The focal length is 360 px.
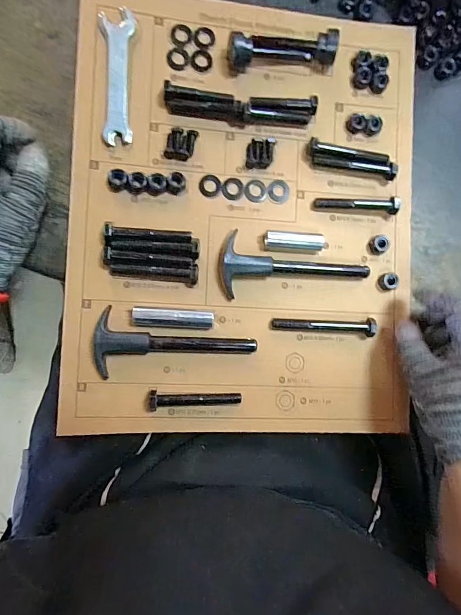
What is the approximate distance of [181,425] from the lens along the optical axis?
307 millimetres

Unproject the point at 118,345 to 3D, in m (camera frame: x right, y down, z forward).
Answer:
(-0.089, 0.031, 0.294)

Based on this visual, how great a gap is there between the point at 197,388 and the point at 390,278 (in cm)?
19.7

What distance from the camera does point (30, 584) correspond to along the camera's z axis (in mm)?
167

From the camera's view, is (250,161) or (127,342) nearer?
(127,342)

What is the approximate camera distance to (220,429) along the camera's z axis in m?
0.312

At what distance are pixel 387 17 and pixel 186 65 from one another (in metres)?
0.201

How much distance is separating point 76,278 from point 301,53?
0.279 m

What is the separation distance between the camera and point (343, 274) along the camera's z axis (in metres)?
0.330

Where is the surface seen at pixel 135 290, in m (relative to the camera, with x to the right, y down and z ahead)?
(-0.080, -0.014, 0.312)

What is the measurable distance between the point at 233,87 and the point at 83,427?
318mm

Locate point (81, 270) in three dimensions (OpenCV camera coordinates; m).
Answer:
(-0.123, -0.030, 0.307)

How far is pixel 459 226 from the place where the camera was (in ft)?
1.147

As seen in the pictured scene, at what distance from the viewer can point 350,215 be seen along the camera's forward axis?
33.5 cm

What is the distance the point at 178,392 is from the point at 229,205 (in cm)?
16.8

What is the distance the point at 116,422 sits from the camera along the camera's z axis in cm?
30.2

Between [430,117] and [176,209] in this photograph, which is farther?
[430,117]

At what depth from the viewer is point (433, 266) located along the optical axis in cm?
34.4

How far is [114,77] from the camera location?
0.318m

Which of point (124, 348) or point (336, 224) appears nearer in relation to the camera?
point (124, 348)

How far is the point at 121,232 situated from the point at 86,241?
0.106ft
